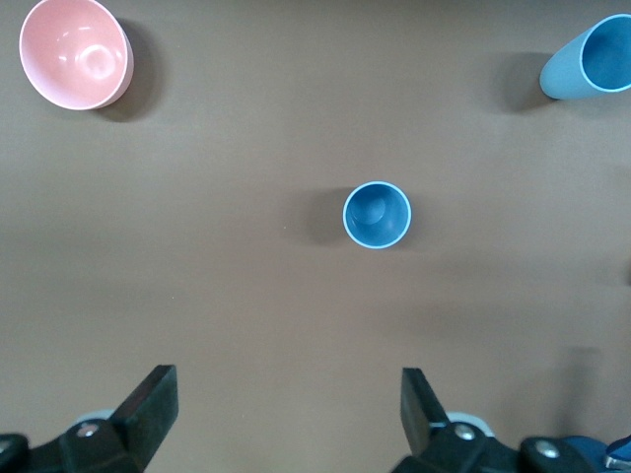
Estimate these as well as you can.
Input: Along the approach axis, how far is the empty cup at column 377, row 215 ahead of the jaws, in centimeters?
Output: Around 38.6 cm forward.
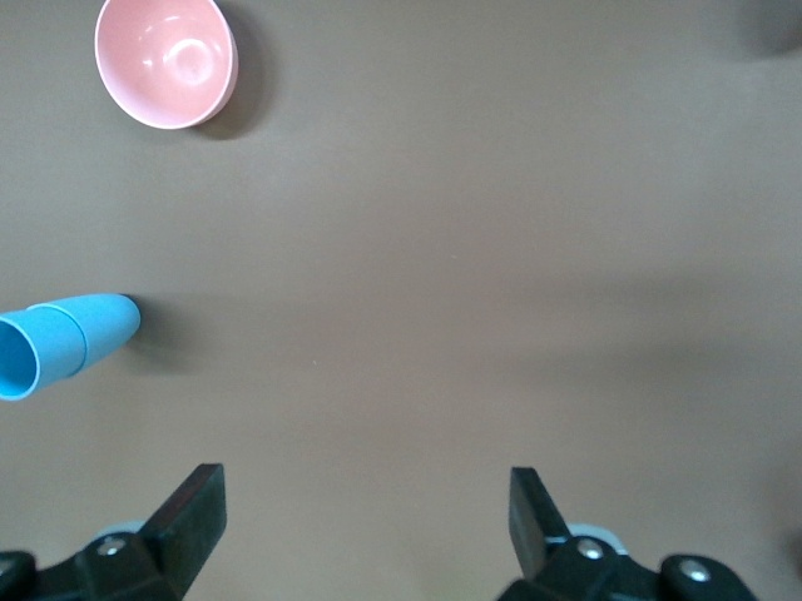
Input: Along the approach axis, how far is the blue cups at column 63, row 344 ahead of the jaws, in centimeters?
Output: Around 28.8 cm forward.
